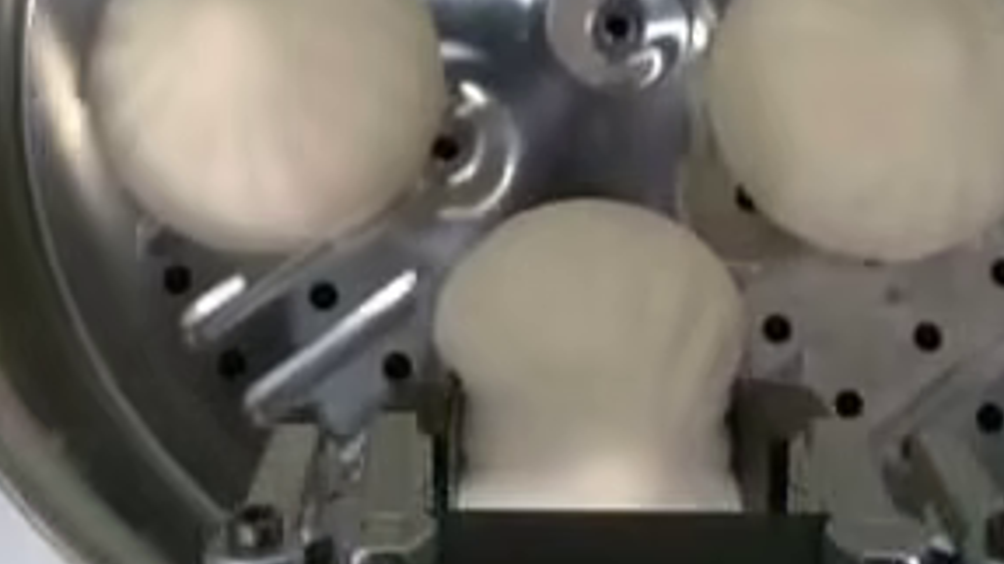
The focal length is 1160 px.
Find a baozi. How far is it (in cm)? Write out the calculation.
Pixel: (596, 345)
Endpoints: (442, 355), (739, 355)
Size in the image = 739 - 442 = 297 px
Real size ≈ 6.0 cm
Depth = focal length * real size / size in the image = 1160 * 6.0 / 297 = 23.4 cm
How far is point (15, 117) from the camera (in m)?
0.252
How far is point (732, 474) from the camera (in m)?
0.229
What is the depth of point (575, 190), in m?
0.271
